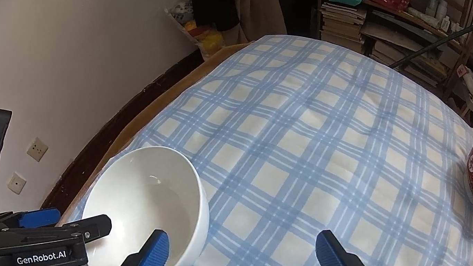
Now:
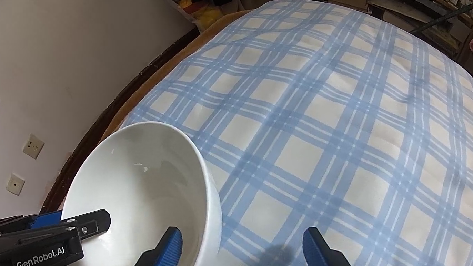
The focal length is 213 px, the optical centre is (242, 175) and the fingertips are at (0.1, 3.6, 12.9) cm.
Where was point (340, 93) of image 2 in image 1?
[309, 128]
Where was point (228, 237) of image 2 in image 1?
[213, 235]
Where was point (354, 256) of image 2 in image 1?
[307, 254]
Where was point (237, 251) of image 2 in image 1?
[219, 246]
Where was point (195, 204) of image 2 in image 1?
[191, 211]
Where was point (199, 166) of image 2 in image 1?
[196, 181]
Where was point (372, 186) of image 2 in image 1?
[324, 202]
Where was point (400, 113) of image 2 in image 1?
[359, 144]
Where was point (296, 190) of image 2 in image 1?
[265, 203]
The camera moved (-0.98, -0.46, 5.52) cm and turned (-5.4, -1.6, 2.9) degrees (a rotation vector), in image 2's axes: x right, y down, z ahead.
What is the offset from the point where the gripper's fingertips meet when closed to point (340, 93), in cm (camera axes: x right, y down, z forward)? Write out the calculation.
In image 1: (309, 128)
Lens distortion: too large to triangulate
Estimated depth ≈ 17.3 cm
Right of the camera ≈ 9.1 cm
Down from the camera ≈ -7.7 cm
Offset = (right, down, depth) - fingertips = (9.1, -7.7, 17.3) - (0.1, 3.6, 12.9) = (9.0, -11.3, 4.4) cm
If I closed now, would that point be between the fingertips? no
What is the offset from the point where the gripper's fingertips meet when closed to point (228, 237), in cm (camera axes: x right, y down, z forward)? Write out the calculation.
In image 1: (213, 235)
Lens distortion: small
Without the rotation = (213, 235) rotated by (5.4, 1.6, -2.9) degrees = (222, 215)
Disparity in y = 215 - 237 = -22 px
Pixels from centre = 215 - 175 = 40 px
Depth = (focal length × move down - pixels from centre × move ahead) / disparity = (213 × (-0.46) - 40 × 5.52) / (-22) = (-97.98 - 220.8) / (-22) = -318.78 / (-22) = 14.5 cm
Right of the camera ≈ -1.0 cm
Down from the camera ≈ 4.4 cm
Offset = (right, down, depth) - fingertips = (-1.0, 4.4, 14.5) - (0.1, 3.6, 12.9) = (-1.1, 0.8, 1.6) cm
If I closed now, would that point be between the fingertips? maybe
